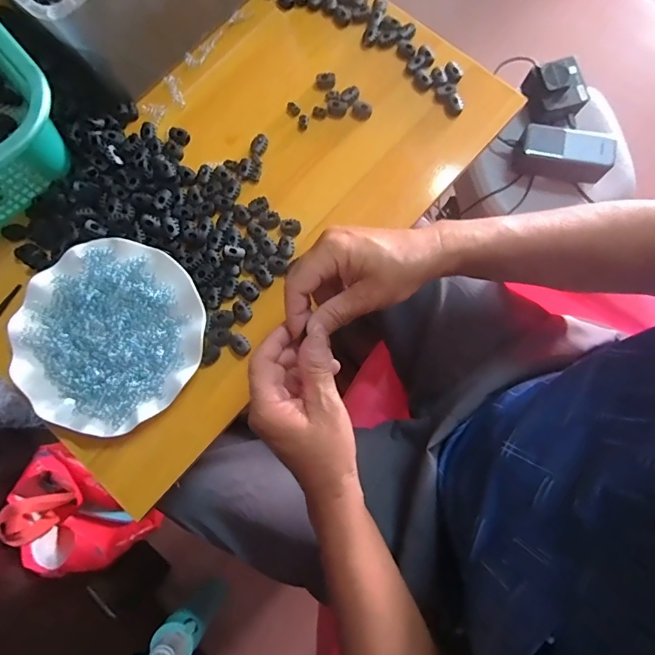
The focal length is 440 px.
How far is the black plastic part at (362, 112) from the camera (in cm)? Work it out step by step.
Opposite edges: (350, 111), (372, 111)
Actual span: about 2.4 cm
Apparent span = 372 - 350 = 22 px
Distance = focal length * actual span / apparent span = 440 * 2.4 / 22 = 48.0 cm
